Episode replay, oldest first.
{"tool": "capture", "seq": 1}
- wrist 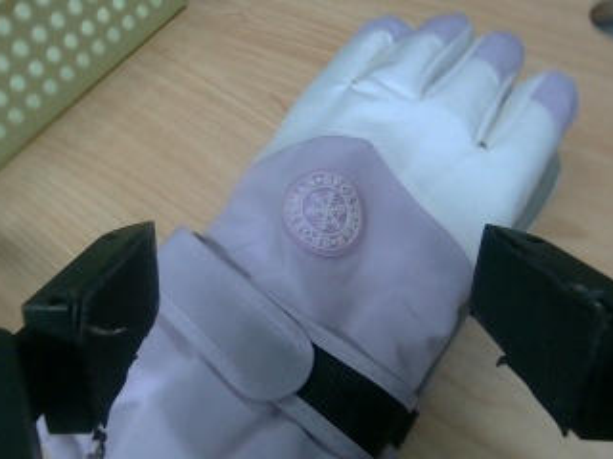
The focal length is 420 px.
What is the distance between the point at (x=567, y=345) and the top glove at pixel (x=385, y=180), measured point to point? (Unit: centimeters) approx. 8.7cm
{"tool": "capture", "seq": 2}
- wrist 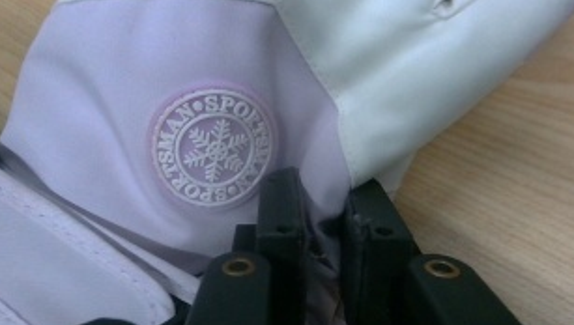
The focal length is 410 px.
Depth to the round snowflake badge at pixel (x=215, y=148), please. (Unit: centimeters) approx. 9.2cm
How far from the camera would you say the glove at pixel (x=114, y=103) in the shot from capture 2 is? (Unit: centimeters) approx. 9.0cm
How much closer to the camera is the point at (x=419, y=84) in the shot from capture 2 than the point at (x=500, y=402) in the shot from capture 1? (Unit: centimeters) 8.4cm
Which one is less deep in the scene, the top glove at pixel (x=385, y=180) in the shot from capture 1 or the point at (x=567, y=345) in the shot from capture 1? the point at (x=567, y=345) in the shot from capture 1
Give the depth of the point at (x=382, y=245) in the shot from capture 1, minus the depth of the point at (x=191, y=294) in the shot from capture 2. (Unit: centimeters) 6.3cm
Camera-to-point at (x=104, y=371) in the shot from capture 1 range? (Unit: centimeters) approx. 6.8cm
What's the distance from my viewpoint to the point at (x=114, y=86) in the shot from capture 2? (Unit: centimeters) approx. 8.9cm
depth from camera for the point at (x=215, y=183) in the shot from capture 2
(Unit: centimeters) approx. 9.3cm
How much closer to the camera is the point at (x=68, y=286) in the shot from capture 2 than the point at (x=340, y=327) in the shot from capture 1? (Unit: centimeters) 5.1cm
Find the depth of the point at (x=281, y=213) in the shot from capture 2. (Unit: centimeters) approx. 8.1cm
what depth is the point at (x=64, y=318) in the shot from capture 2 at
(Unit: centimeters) approx. 7.7cm
